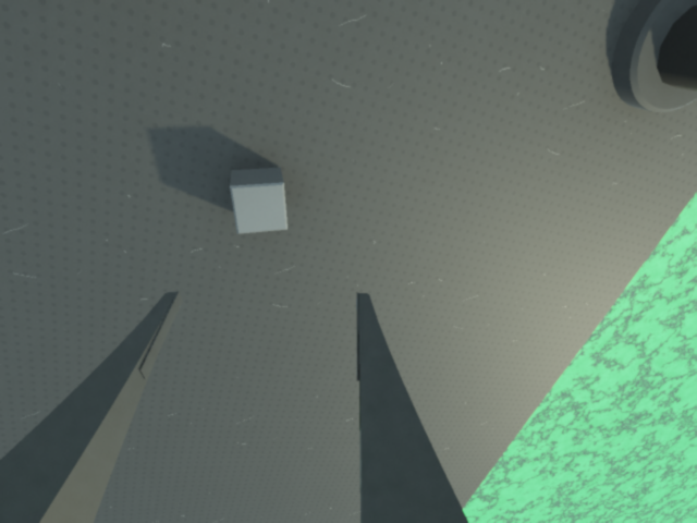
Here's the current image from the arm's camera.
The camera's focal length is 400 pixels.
The remaining forward travel before the fingers are even with the surface at <640, 248> is 20.2 cm.
The forward offset of the surface at <170, 428> from the gripper's fingertips along the gripper's pointing direction is 7.7 cm.
With respect to the fingers, the block seen at <258, 199> is located on the left.
In the photo, the surface at <596, 17> is found to the right of the gripper.
For the fingers to line up with the surface at <640, 248>, the hand should shift 32.4 cm to the right.
